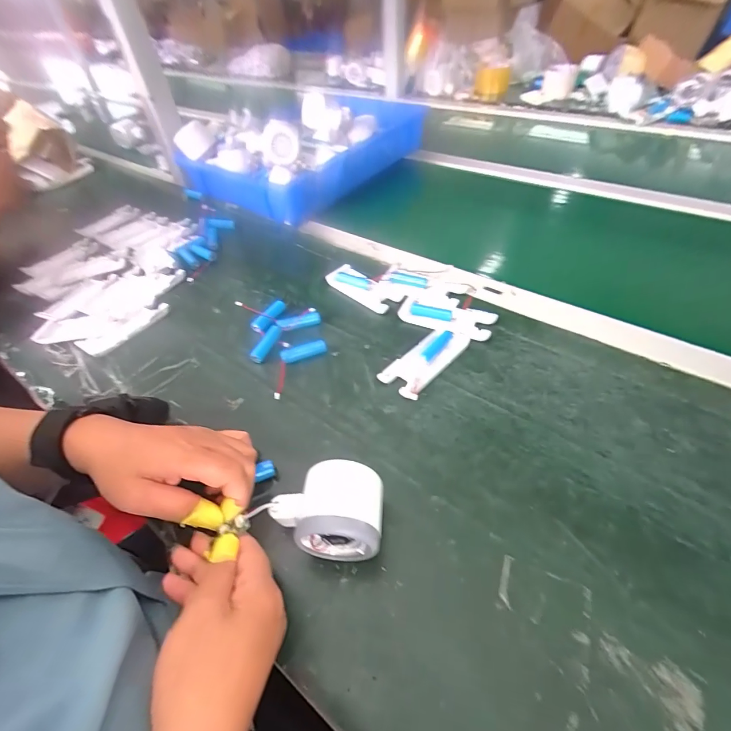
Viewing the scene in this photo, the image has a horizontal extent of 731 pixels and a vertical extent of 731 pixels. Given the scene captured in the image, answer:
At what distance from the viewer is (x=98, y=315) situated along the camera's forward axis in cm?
49.7

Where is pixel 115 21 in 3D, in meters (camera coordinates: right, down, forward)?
(-0.372, -0.512, 0.566)

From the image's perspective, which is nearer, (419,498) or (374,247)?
(419,498)

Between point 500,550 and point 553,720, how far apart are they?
9.2cm

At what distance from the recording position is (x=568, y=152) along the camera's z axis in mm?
910

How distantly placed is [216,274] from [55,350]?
0.219m

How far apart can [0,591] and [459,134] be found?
47.09 inches

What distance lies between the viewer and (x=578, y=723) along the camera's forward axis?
217mm

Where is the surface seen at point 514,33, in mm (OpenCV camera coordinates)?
(400, -891, 1021)

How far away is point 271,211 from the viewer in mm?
619

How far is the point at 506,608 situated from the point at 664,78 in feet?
4.017

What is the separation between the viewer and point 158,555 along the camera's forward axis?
354mm

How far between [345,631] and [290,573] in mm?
54

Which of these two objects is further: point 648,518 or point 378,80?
point 378,80

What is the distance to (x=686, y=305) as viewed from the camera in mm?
720

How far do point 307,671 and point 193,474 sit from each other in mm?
147

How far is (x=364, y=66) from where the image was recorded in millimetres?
1086

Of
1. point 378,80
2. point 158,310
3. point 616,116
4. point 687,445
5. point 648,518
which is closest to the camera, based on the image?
point 648,518

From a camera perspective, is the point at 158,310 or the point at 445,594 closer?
the point at 445,594

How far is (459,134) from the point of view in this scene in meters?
1.028

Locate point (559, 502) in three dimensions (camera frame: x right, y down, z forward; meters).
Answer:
(0.154, 0.109, 0.302)

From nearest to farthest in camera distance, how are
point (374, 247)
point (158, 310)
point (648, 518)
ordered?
point (648, 518) < point (158, 310) < point (374, 247)

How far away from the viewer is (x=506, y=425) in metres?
0.353
